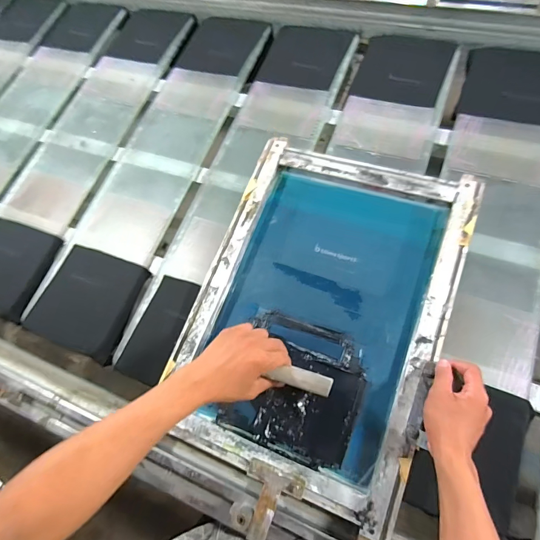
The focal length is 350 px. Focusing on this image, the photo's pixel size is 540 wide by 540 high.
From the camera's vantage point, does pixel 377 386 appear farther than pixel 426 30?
No

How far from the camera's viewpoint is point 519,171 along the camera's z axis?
626 millimetres

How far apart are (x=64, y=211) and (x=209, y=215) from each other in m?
0.338

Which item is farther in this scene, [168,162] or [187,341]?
[168,162]

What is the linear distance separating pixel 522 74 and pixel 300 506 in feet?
2.855

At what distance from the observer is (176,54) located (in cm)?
89.8

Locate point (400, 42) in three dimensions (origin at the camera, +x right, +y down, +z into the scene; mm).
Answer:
(270, -470, 740)

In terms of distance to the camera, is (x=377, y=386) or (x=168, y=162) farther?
(x=168, y=162)

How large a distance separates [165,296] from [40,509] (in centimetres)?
39.5

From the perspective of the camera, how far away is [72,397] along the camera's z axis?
1.964ft

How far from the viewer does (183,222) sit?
71.5 cm

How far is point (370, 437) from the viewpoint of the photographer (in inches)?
20.10

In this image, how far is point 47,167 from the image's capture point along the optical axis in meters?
0.833

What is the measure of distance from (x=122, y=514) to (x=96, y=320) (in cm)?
99.9

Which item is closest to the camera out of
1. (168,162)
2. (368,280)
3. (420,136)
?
(368,280)

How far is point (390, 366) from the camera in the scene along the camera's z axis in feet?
1.761

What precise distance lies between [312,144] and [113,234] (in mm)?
451

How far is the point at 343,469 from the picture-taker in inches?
19.78

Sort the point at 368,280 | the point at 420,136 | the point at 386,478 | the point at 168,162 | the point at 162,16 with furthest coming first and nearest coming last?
the point at 162,16, the point at 168,162, the point at 420,136, the point at 368,280, the point at 386,478

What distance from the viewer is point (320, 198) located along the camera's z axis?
2.131ft

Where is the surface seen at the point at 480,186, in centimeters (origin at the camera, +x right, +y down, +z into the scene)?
(34.2, -13.5, 57.6)

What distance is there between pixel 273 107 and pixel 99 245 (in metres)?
0.474

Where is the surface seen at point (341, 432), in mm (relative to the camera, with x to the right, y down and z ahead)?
(106, 242, 519)
